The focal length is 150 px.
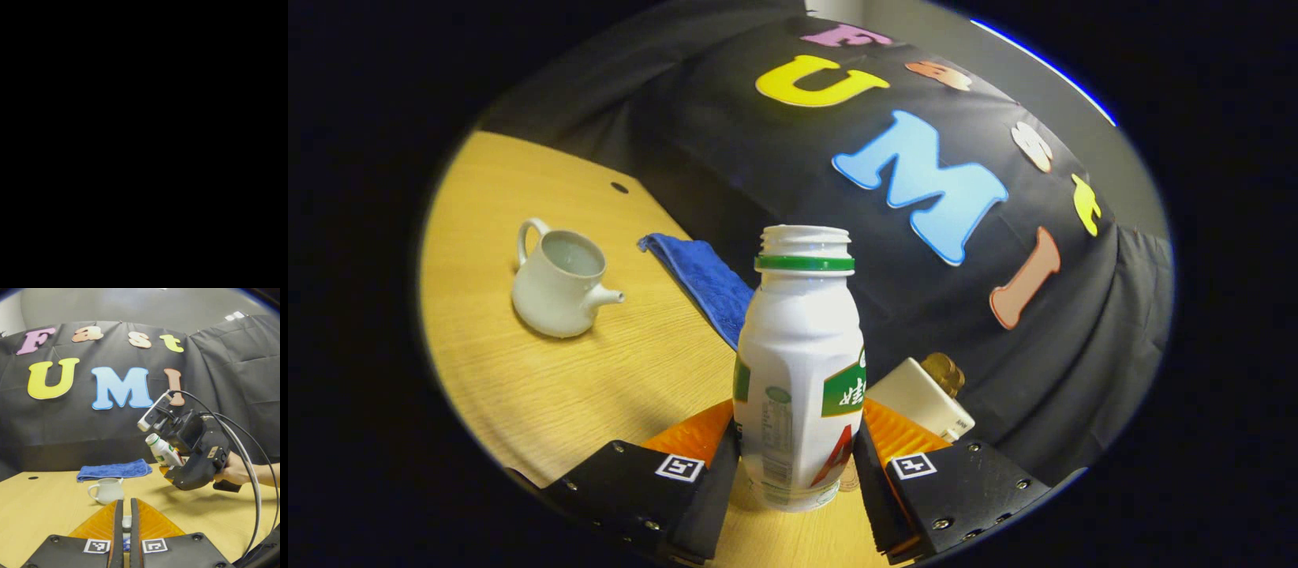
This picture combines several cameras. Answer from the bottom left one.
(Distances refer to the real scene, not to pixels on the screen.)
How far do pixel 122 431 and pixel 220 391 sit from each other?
81.9cm

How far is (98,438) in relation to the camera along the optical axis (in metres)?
0.785

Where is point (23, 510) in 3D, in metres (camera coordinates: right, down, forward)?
(-0.309, 0.249, 0.220)

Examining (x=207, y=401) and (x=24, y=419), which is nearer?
(x=24, y=419)

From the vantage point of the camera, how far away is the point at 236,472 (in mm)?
212

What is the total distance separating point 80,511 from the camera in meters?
0.279

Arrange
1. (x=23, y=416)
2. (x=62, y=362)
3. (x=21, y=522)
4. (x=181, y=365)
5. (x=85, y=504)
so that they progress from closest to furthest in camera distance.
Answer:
(x=21, y=522) → (x=85, y=504) → (x=23, y=416) → (x=62, y=362) → (x=181, y=365)

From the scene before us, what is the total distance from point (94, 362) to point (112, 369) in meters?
0.140

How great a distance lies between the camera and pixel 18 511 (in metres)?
0.209

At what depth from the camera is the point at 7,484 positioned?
1.265 feet

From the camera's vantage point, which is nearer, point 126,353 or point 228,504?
point 228,504

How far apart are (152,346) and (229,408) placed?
0.817 m

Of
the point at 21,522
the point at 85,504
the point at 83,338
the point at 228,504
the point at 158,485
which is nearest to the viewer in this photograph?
the point at 21,522

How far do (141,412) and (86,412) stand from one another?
0.334m

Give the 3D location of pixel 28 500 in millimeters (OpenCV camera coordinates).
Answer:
(-351, 257, 290)

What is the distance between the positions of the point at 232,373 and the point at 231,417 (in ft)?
1.250

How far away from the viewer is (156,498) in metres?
0.360

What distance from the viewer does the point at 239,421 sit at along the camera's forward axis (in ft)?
2.574

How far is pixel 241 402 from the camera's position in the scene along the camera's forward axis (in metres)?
0.778

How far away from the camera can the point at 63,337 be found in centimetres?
80.4

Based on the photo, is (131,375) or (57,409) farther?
(131,375)

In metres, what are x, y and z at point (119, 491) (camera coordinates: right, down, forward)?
(-0.051, 0.186, 0.332)

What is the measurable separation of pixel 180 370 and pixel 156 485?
100.6 centimetres
